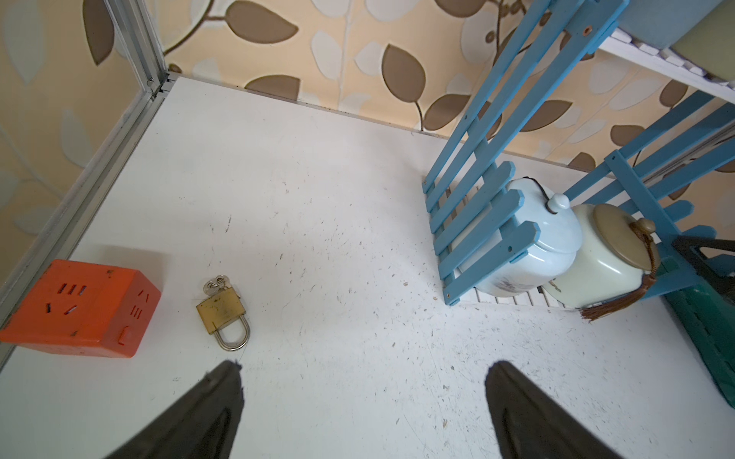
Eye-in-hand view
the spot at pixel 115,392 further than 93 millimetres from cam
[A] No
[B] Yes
B
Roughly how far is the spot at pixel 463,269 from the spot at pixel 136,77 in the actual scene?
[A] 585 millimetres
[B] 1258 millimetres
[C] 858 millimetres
A
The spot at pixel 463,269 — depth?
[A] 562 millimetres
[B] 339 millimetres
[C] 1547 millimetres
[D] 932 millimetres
B
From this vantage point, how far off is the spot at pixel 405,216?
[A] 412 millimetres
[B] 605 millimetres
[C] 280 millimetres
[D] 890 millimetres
A
